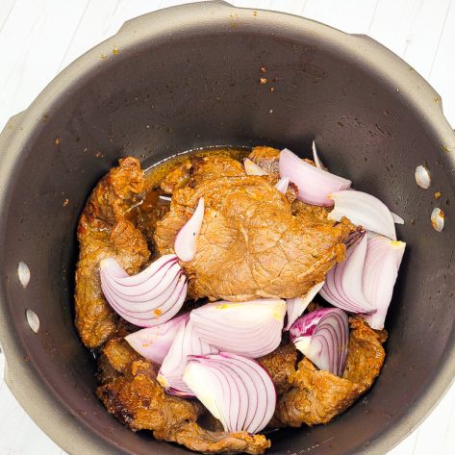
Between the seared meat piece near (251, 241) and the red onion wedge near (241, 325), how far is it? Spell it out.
five centimetres
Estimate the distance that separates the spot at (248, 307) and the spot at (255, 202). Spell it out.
six centimetres
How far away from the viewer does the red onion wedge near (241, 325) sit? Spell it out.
fifty-four centimetres
